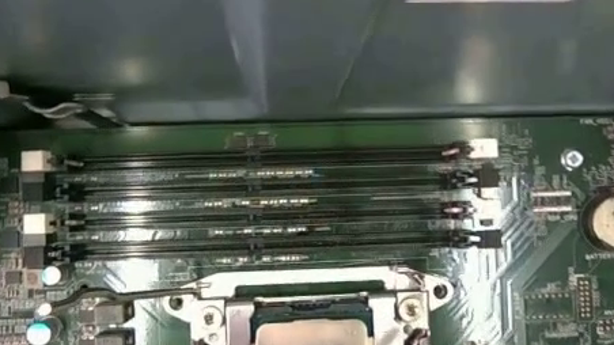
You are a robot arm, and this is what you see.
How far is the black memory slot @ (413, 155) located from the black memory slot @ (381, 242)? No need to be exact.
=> About 3 cm.
